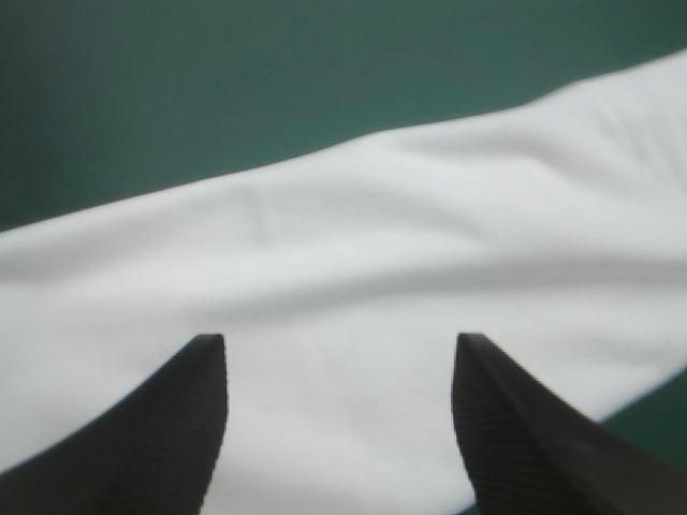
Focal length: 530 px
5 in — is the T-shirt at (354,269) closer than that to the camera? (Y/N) N
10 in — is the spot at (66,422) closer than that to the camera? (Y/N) Y
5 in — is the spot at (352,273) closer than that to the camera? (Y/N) N
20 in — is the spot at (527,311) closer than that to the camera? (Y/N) Y
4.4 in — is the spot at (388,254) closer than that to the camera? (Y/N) N
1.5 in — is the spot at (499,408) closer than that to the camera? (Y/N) N
